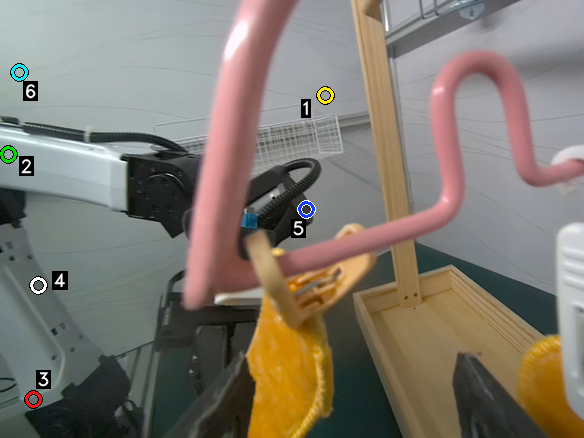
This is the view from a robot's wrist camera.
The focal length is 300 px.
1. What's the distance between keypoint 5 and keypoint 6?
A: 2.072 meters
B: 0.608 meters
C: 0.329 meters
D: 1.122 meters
B
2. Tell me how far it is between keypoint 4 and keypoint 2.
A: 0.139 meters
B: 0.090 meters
A
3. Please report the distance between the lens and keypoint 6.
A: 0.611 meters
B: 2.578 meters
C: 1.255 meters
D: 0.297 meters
A
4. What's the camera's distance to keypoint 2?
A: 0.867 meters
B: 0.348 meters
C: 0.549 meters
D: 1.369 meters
B
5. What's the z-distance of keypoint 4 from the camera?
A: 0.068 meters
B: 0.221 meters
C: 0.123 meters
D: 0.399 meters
D
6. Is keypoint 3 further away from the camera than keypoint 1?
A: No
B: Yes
A
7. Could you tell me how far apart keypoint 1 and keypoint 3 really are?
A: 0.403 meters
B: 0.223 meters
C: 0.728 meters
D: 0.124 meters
C
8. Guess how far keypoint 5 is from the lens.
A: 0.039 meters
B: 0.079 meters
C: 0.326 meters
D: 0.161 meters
C
